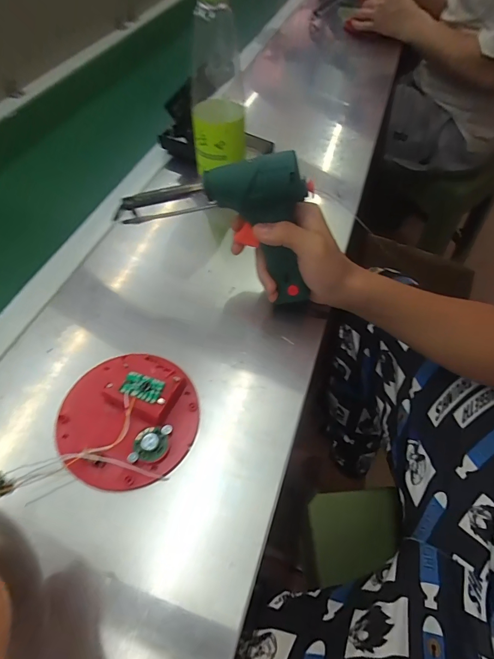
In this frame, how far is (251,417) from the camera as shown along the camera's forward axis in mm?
328

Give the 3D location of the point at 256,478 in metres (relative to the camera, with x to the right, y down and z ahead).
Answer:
(0.008, 0.125, 0.301)

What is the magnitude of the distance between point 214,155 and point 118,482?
377mm

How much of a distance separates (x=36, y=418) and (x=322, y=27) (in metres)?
1.311

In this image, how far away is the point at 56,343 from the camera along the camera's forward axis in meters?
0.372

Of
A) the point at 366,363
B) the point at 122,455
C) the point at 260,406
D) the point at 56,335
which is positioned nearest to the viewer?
the point at 122,455

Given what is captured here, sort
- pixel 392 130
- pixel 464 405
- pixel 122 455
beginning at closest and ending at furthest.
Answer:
pixel 122 455
pixel 464 405
pixel 392 130

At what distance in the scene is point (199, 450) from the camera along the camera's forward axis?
0.309m

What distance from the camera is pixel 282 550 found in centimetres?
70.4

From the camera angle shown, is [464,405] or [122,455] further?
[464,405]

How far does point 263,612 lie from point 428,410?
298 millimetres

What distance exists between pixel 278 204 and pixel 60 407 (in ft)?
0.878

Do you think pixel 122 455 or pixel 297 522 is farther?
pixel 297 522

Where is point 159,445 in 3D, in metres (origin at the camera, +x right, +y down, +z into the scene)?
(-0.072, 0.096, 0.298)

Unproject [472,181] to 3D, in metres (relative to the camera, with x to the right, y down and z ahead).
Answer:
(0.645, -0.423, 1.029)

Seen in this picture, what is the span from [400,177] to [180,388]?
993 millimetres

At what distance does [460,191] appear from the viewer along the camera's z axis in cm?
105.8

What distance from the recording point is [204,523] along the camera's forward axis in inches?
11.06

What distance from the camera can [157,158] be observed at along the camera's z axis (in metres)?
0.591

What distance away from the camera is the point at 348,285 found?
0.354 m

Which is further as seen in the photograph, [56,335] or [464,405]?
[464,405]

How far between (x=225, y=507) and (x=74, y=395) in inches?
6.68

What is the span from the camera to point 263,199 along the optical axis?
1.046 feet
